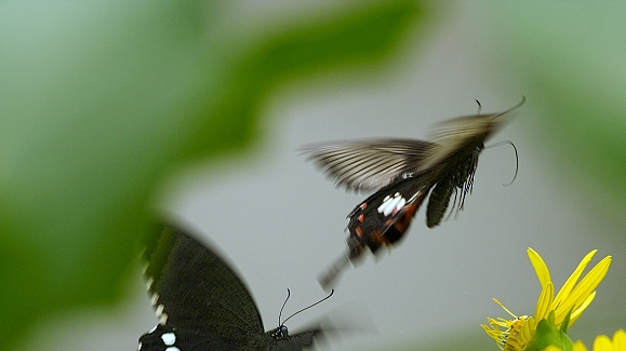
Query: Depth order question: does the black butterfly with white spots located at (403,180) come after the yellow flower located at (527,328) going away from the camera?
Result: yep
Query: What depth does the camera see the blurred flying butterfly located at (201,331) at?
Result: 0.420m
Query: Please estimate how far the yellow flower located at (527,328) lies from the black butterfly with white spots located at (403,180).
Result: 0.094m
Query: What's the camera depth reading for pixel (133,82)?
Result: 0.462m
